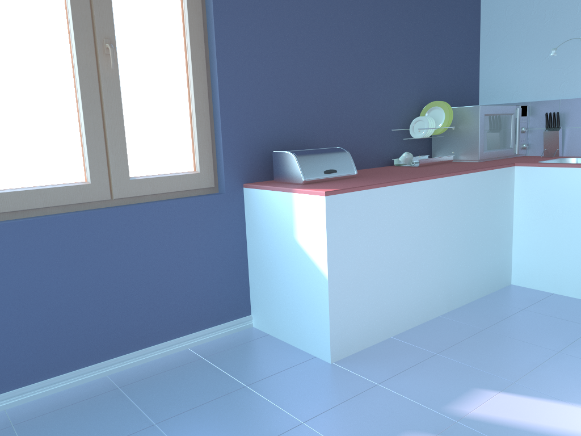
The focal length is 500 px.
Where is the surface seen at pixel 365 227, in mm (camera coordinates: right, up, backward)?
(333, -44, -2227)

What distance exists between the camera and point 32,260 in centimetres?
194

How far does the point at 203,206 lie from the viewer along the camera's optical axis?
239 centimetres

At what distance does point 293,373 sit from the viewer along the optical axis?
6.93 ft

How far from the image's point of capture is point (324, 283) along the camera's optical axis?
2136 millimetres

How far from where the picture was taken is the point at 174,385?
2.06m

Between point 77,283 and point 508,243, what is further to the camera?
point 508,243

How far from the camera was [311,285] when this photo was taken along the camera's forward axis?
86.8 inches

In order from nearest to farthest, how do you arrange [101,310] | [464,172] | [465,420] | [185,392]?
[465,420] → [185,392] → [101,310] → [464,172]

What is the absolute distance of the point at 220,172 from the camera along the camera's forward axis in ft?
8.08

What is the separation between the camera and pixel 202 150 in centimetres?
240

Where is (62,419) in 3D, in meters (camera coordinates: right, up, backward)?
(-0.84, -0.74, -1.84)

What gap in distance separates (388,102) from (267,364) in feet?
5.86

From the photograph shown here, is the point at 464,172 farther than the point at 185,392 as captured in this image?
Yes

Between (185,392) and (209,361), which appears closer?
(185,392)

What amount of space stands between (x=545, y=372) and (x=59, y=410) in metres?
1.90

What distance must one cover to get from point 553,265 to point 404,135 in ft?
3.86

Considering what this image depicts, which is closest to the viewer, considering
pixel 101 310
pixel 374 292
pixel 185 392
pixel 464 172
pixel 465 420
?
pixel 465 420

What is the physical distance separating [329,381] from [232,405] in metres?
0.40

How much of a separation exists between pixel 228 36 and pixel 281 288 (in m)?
1.21

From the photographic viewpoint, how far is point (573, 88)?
324 cm

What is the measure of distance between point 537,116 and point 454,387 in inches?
89.3

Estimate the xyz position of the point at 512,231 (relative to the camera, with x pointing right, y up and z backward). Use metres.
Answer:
(1.35, -0.08, -3.06)
